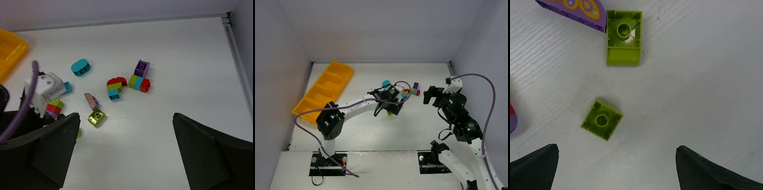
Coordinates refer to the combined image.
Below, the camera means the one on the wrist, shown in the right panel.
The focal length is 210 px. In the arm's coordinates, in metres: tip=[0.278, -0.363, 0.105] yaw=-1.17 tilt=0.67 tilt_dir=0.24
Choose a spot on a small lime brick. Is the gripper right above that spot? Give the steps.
Small lime brick: at (602, 119)
Where the gripper would land: (608, 126)
Error right in the picture ≈ -0.006 m
Error up in the picture ≈ 0.008 m
Picture right, in the arm's axes = (cos(yaw), sin(yaw)) = (cos(-1.17), sin(-1.17)) = (0.390, -0.921)
Picture up, in the arm's axes = (-sin(yaw), cos(yaw)) = (0.921, 0.390)
Move = error right × picture right + error up × picture up = -0.006 × (0.390, -0.921) + 0.008 × (0.921, 0.390) = (0.005, 0.009) m
New position = tip + move = (0.278, -0.363) + (0.005, 0.009) = (0.283, -0.354) m
Distance to move = √(0.005² + 0.009²) = 0.010 m
Lined up (within 0.02 m)? 0.010 < 0.02, so yes
